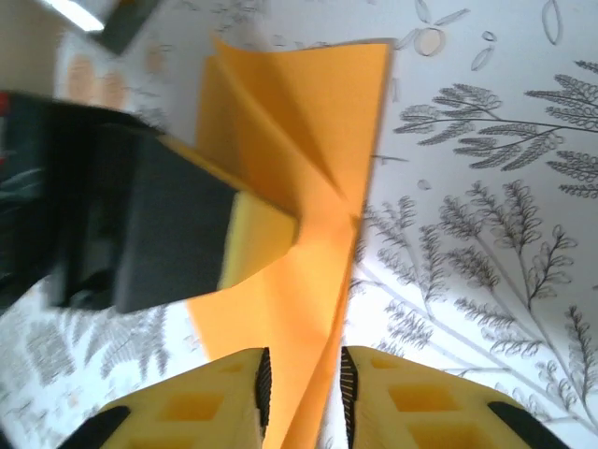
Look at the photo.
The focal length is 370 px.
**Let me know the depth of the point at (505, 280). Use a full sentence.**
The distance from the camera to the point at (505, 280) is 11.5 cm.

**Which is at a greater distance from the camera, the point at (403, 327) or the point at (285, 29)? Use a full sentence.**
For the point at (403, 327) versus the point at (285, 29), the deeper object is the point at (285, 29).

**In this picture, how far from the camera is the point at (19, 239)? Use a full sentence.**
In camera coordinates, the point at (19, 239) has a depth of 8.8 cm.

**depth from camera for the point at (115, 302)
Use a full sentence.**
Measured from the camera, the point at (115, 302) is 11.6 cm away.

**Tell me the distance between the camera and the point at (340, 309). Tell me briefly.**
The depth of the point at (340, 309) is 14.5 cm.

